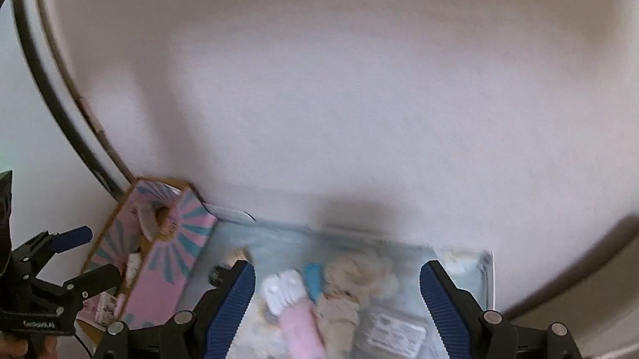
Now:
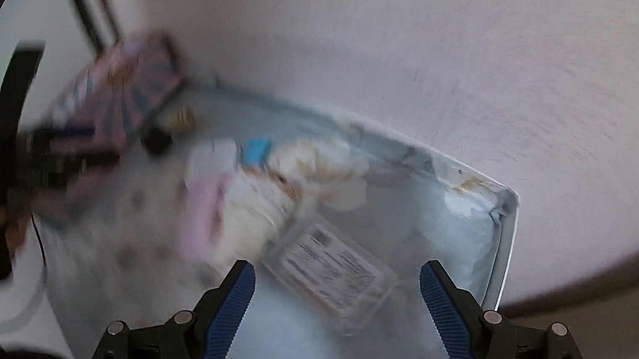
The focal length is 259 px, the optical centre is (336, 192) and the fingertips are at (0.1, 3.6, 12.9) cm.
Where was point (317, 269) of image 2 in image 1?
[389, 338]
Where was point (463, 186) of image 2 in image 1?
[455, 256]
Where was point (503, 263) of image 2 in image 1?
[491, 292]
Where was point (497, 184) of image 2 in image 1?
[477, 248]
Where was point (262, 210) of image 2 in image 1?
[348, 318]
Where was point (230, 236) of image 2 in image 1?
[333, 339]
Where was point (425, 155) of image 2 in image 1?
[428, 247]
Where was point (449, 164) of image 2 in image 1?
[444, 248]
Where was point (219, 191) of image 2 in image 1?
[312, 313]
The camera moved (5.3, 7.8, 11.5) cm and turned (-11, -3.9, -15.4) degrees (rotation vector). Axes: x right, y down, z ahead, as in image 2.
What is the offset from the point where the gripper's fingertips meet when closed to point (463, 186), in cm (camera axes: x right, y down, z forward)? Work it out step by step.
Same point in image 1: (455, 256)
Lens distortion: too large to triangulate
Depth by eye ≈ 21.5 cm
Right of the camera ≈ 11.5 cm
Down from the camera ≈ -0.5 cm
From the fingertips = (right, down, depth) − fingertips = (11.5, -0.5, 21.5) − (0.1, 3.6, 12.9) = (11.4, -4.1, 8.6) cm
Between the fingers? no
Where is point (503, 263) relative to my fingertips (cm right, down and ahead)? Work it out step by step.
Same point in image 1: (491, 292)
Lens distortion: too large to triangulate
Depth by eye ≈ 16.6 cm
Right of the camera ≈ 13.1 cm
Down from the camera ≈ 5.6 cm
From the fingertips = (right, down, depth) − fingertips = (13.1, 5.6, 16.6) − (0.1, 3.6, 12.9) = (13.0, 2.0, 3.7) cm
Between the fingers? no
